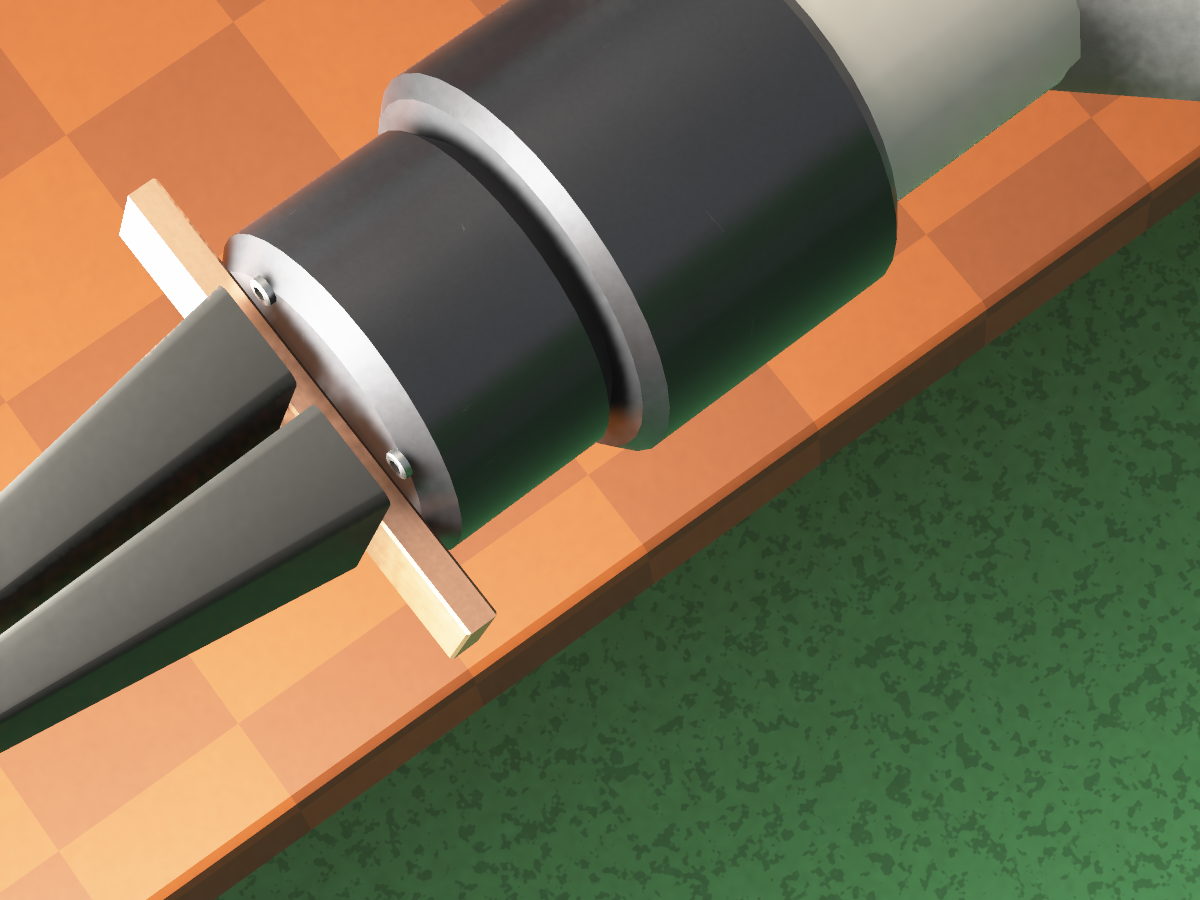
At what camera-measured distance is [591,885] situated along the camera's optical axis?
156.9cm

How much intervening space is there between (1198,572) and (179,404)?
3.590ft

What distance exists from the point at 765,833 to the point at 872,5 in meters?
1.013

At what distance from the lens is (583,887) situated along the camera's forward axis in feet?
5.148

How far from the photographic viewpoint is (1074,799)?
1.567 meters

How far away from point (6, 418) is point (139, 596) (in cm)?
41.3

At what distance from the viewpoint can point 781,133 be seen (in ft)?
1.869

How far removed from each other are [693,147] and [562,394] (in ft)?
0.141

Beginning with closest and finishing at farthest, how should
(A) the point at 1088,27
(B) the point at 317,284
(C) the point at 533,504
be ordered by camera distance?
(B) the point at 317,284 → (A) the point at 1088,27 → (C) the point at 533,504

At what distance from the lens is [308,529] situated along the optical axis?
55.2 cm

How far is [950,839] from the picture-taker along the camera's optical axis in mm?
1565

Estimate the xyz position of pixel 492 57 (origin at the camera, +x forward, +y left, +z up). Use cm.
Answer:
(57.2, 1.7, 6.1)

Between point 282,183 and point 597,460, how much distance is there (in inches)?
4.54

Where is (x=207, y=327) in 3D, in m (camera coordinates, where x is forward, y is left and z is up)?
(0.557, 0.060, 0.019)

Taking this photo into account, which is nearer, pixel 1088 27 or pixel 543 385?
pixel 543 385

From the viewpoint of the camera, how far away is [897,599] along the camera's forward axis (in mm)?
1603

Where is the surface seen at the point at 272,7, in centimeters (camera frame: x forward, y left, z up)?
(98.6, 8.8, 11.9)

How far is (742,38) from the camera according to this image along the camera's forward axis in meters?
0.571

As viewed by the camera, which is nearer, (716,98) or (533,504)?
(716,98)

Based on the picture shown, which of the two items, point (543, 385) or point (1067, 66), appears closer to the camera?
point (543, 385)

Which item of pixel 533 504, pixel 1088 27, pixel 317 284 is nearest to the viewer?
pixel 317 284

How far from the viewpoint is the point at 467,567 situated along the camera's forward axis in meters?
0.927

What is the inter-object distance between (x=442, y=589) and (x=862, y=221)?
0.089 metres
